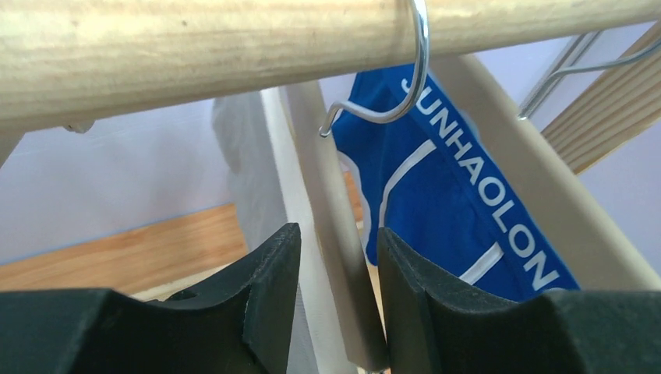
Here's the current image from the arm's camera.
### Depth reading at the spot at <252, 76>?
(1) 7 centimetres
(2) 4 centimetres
1

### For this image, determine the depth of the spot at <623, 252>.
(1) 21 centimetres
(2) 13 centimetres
2

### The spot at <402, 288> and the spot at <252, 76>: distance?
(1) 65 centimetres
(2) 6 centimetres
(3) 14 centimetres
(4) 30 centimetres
2

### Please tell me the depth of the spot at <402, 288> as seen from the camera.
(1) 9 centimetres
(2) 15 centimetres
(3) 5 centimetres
1

